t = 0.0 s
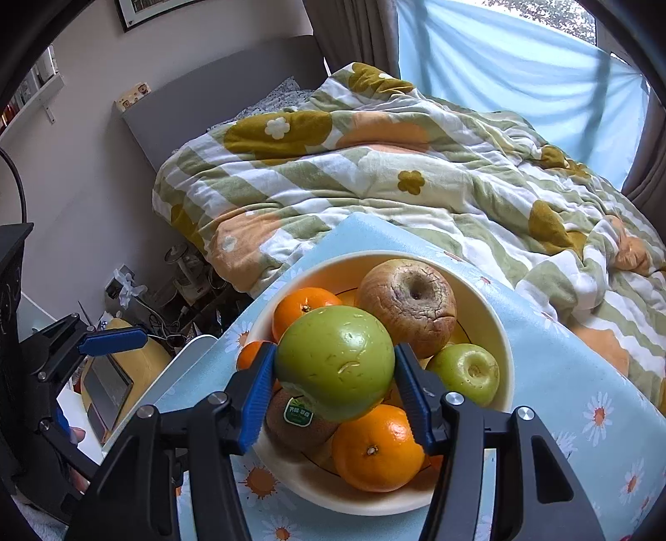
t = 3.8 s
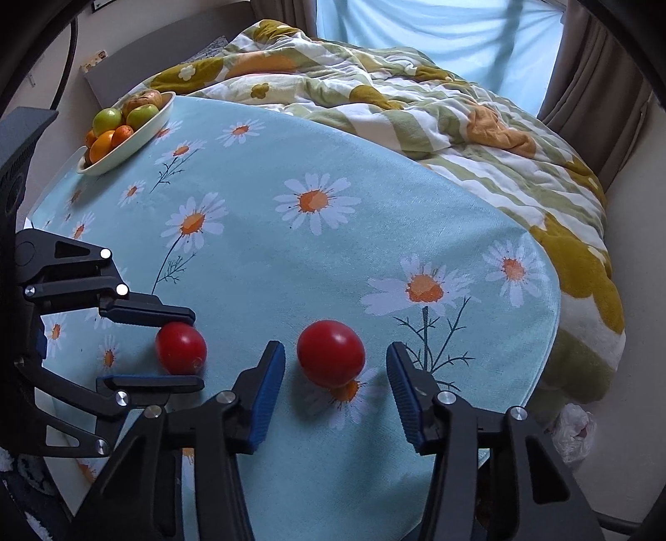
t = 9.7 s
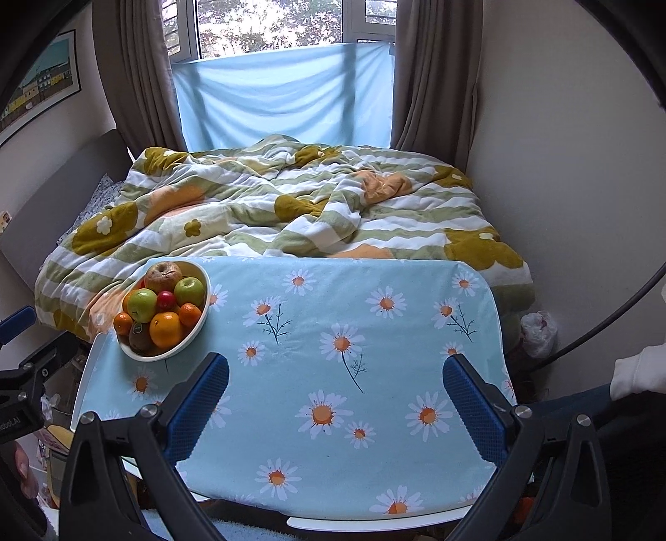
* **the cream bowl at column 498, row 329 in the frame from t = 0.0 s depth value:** 0.16 m
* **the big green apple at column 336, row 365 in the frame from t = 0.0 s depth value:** 0.09 m
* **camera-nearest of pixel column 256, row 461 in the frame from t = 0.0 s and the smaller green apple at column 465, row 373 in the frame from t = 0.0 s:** the smaller green apple at column 465, row 373 in the frame from t = 0.0 s
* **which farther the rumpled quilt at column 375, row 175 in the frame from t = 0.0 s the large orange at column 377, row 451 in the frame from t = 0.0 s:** the rumpled quilt
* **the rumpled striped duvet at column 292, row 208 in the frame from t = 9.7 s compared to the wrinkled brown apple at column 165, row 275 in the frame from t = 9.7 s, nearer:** the wrinkled brown apple
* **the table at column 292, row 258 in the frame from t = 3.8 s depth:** 0.16 m
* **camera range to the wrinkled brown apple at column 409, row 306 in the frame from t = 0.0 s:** 0.14 m
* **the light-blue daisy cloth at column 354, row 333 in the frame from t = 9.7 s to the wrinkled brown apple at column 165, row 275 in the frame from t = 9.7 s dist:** 0.31 m
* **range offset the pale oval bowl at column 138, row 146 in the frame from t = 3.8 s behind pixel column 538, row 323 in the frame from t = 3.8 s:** 0.11 m
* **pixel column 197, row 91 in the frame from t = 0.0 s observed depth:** 0.72 m
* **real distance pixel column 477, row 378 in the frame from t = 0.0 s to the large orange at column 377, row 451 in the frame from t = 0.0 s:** 0.07 m
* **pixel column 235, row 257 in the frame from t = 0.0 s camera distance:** 0.56 m
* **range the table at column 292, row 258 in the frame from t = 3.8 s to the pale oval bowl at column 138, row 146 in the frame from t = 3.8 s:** 0.30 m
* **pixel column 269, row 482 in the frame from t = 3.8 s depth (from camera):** 0.10 m
